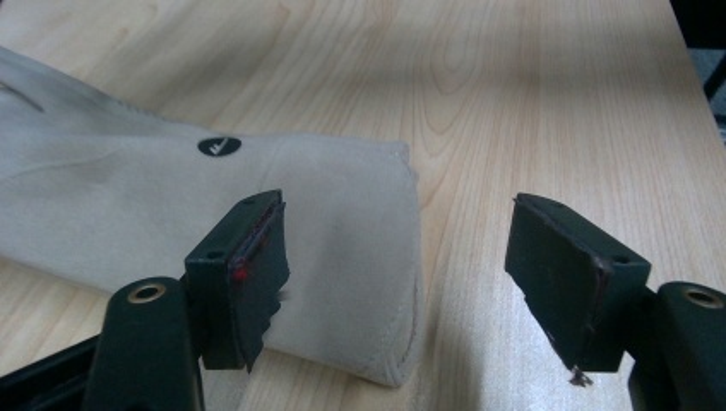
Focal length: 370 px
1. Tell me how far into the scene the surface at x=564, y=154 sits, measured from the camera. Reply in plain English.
The camera is 16.7 centimeters from the surface at x=564, y=154.
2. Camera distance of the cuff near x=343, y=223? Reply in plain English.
The depth is 14.0 centimeters.
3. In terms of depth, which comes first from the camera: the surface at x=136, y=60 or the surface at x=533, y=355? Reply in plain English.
Going with the surface at x=533, y=355.
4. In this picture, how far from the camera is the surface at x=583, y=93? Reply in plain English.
Roughly 19.0 centimeters from the viewpoint.
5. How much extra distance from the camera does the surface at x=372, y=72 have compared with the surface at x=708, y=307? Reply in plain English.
Roughly 14.8 centimeters.
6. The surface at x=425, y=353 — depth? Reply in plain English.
That's 12.2 centimeters.
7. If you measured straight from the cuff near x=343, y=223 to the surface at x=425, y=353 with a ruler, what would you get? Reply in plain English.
Approximately 5.3 centimeters.
